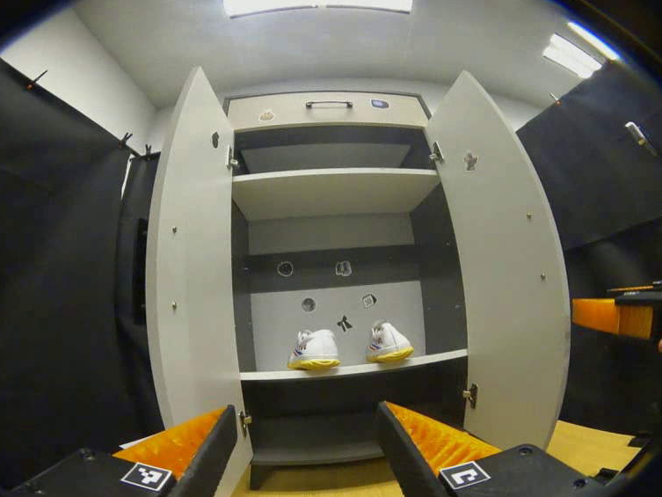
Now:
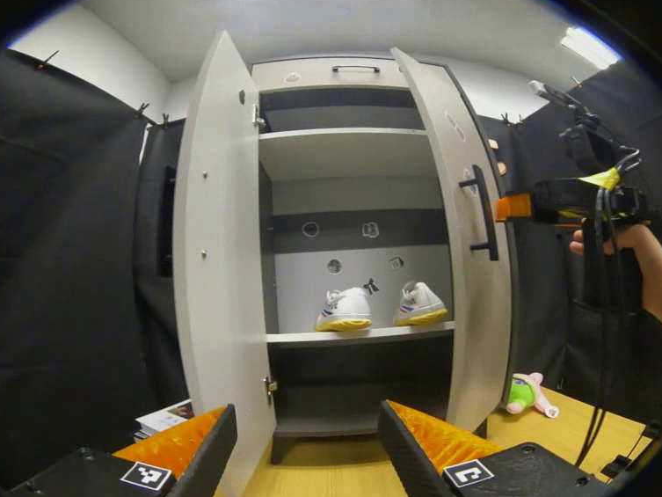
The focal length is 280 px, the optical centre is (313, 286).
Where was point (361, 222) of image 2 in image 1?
[334, 261]
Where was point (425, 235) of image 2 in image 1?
[396, 272]
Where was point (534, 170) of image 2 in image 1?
hidden
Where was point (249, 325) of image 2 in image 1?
[223, 363]
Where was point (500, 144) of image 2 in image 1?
hidden
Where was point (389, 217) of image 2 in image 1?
[362, 256]
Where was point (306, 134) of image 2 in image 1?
[278, 177]
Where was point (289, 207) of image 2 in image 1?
[264, 246]
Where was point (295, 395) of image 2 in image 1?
[270, 427]
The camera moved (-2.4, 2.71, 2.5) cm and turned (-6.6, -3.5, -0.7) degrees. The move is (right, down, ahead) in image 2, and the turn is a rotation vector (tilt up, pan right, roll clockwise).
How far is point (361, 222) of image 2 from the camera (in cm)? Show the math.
In image 1: (334, 261)
Lens distortion: too large to triangulate
Depth ~ 73.4 cm
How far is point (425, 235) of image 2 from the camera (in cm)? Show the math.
In image 1: (396, 272)
Lens distortion: too large to triangulate
Depth ~ 72.8 cm
